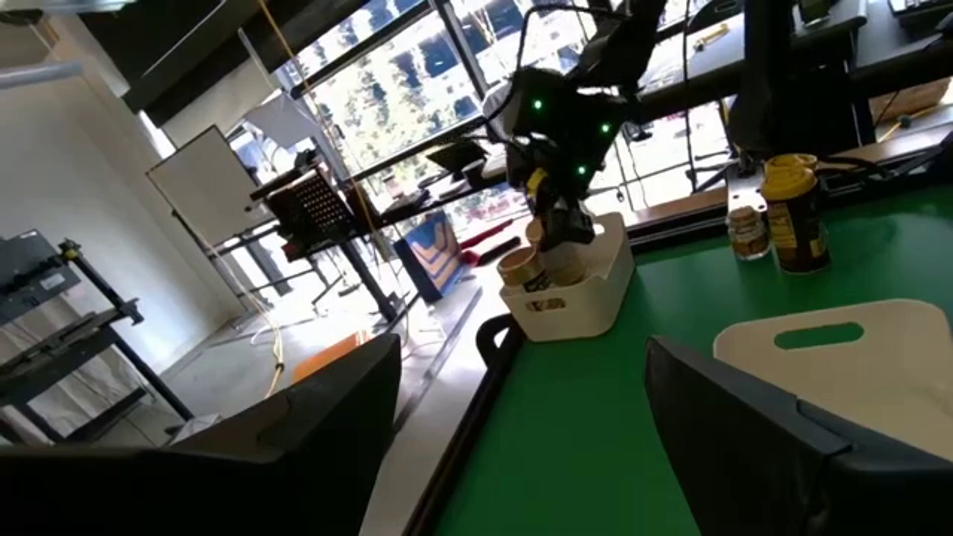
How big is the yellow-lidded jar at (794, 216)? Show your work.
Real size ≈ 11.5 cm
Edge pixels: (786, 166), (803, 271)
Size in the image = √((803 − 786)² + (271 − 166)²) = 106 px
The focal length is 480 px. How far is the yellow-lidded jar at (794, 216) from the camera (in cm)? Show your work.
Distance = focal length × real size / size in the image = 480 × 11.5 / 106 = 52.1 cm
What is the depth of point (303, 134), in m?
3.246
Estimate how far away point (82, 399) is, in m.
3.438
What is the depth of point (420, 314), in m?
3.281
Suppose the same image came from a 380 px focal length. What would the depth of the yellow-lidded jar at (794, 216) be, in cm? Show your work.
Distance = focal length × real size / size in the image = 380 × 11.5 / 106 = 41.2 cm
